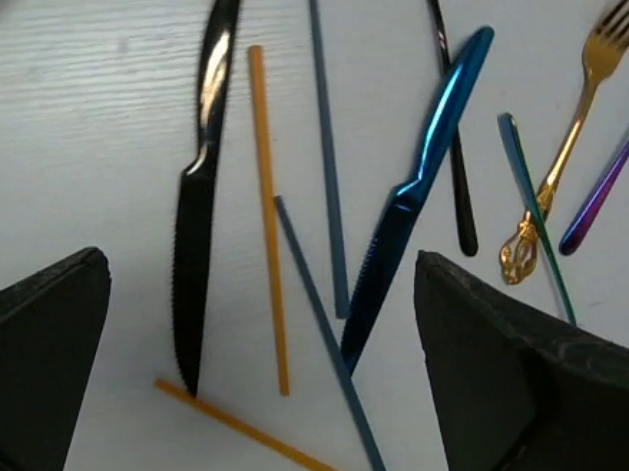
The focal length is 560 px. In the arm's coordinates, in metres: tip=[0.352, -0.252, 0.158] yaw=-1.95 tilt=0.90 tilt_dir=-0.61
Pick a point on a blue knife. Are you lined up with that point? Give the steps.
Blue knife: at (409, 198)
Spot straight below the gripper: (191, 228)
Offset right in the image ≈ 0.120 m
Offset up in the image ≈ 0.015 m
Image right, in the arm's axes = (cos(yaw), sin(yaw)) = (cos(-1.95), sin(-1.95)) = (-0.370, -0.929)
Image up, in the arm's axes = (-sin(yaw), cos(yaw)) = (0.929, -0.370)
Move = offset right × image right + offset up × image up = 0.120 × (-0.370, -0.929) + 0.015 × (0.929, -0.370) = (-0.030, -0.117) m
New position = tip + move = (0.352, -0.252) + (-0.030, -0.117) = (0.322, -0.369) m
Distance to move = √((-0.030)² + (-0.117)²) = 0.121 m
Lined up (within 0.02 m)? 0.121 ≥ 0.02, so no
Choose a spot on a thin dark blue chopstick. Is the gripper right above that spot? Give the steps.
Thin dark blue chopstick: at (370, 445)
Spot straight below the gripper: (191, 228)
Offset right in the image ≈ 0.103 m
Offset up in the image ≈ -0.128 m
Image right, in the arm's axes = (cos(yaw), sin(yaw)) = (cos(-1.95), sin(-1.95)) = (-0.370, -0.929)
Image up, in the arm's axes = (-sin(yaw), cos(yaw)) = (0.929, -0.370)
Move = offset right × image right + offset up × image up = 0.103 × (-0.370, -0.929) + (-0.128) × (0.929, -0.370) = (-0.157, -0.048) m
New position = tip + move = (0.352, -0.252) + (-0.157, -0.048) = (0.195, -0.300) m
Distance to move = √((-0.157)² + (-0.048)²) = 0.164 m
Lined up (within 0.02 m)? 0.164 ≥ 0.02, so no
